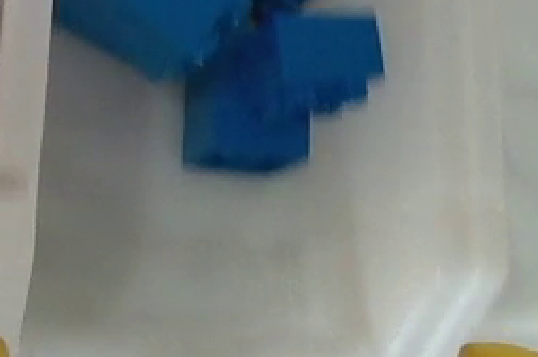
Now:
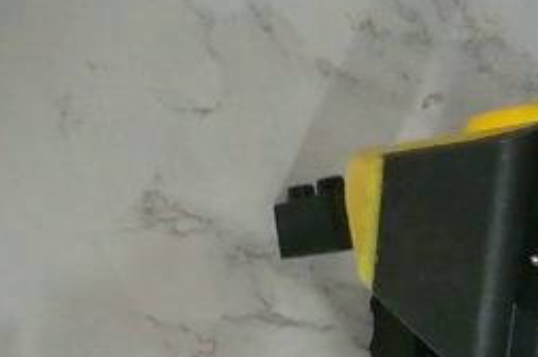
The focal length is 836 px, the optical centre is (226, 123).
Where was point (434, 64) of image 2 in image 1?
out of view
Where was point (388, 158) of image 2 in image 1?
moved
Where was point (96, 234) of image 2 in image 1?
out of view
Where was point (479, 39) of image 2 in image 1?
out of view
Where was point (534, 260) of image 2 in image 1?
out of view
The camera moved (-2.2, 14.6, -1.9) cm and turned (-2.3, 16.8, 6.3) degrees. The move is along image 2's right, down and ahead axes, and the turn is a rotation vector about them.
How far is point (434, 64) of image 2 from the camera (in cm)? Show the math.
Same point in image 1: out of view, so can't triangulate
Depth: about 36.2 cm
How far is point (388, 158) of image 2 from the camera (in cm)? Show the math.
Same point in image 1: it moved, so can't triangulate
Depth: about 20.2 cm
